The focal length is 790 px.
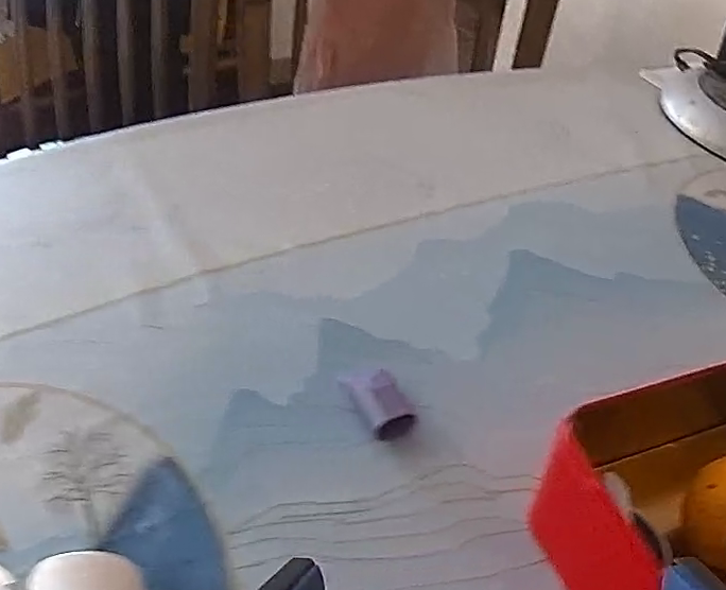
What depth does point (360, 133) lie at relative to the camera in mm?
573

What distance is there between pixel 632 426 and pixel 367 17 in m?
0.77

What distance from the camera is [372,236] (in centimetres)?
47.8

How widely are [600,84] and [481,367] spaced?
402 millimetres

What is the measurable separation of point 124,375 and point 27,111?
90.1 cm

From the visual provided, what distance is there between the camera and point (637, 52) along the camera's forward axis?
1.00 metres

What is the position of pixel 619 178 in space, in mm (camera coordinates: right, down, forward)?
(185, -88, 560)

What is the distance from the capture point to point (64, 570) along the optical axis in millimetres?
251

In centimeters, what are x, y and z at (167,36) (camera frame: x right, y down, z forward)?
(-30.0, -38.7, 112.6)

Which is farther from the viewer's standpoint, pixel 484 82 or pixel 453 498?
pixel 484 82

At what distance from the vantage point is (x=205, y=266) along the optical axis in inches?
17.53

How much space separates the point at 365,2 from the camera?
95.8cm

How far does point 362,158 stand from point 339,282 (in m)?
0.14

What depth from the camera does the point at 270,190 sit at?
0.51 metres

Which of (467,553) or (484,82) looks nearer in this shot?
(467,553)

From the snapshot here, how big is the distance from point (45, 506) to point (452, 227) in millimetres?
291

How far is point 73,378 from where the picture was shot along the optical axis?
375 millimetres

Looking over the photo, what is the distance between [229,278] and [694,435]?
260 mm

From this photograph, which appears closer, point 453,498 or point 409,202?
point 453,498

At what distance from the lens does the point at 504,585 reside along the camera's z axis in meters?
0.30

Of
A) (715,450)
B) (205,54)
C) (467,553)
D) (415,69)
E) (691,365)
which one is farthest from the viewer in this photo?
(205,54)

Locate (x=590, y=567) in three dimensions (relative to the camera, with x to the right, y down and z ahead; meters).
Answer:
(0.085, 0.104, 0.282)

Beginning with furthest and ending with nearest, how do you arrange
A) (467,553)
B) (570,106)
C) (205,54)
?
(205,54) > (570,106) > (467,553)
